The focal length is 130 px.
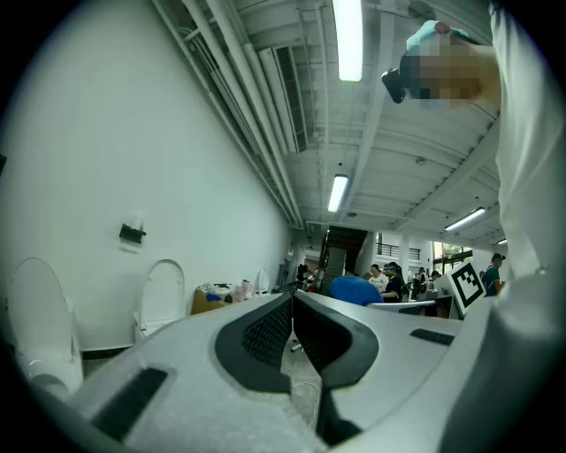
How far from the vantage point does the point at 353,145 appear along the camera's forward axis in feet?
5.20

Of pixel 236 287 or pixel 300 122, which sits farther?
pixel 236 287

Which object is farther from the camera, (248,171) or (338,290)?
(248,171)

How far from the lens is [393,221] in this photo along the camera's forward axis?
10.436 ft

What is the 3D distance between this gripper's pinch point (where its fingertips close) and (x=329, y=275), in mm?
3836

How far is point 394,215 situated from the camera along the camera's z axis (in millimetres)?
2671

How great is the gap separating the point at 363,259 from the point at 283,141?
397.9cm

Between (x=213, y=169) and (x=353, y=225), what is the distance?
12.029ft

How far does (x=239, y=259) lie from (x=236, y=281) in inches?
14.55

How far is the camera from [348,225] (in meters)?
3.67

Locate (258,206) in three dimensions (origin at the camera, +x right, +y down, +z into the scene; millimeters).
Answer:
(-497, -383, 2339)

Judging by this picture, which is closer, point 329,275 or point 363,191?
point 363,191

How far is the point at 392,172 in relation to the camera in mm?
1767

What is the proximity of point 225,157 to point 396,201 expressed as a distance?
10.605ft

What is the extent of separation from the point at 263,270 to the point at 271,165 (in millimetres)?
2159

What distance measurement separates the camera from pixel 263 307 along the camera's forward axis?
3.22 inches

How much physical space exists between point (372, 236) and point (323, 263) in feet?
5.83

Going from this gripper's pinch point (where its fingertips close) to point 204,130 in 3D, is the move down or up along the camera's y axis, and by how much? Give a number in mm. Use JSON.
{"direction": "up", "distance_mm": 1020}

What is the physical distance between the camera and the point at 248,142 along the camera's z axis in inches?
64.54

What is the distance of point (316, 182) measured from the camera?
2559 millimetres

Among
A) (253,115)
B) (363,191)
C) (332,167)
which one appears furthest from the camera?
(363,191)

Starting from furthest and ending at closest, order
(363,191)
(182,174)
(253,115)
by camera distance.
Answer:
(363,191) > (253,115) > (182,174)

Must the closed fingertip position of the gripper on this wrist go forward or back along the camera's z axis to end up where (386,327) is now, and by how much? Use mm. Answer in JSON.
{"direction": "back", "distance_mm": 65}

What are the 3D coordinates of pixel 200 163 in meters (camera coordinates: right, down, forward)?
(-0.842, -0.634, 1.102)

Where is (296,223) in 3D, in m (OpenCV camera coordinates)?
(0.308, -0.141, 4.045)

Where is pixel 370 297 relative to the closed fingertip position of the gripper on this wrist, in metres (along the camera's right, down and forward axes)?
(0.121, 0.055, 0.065)

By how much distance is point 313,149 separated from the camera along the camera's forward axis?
72.59 inches
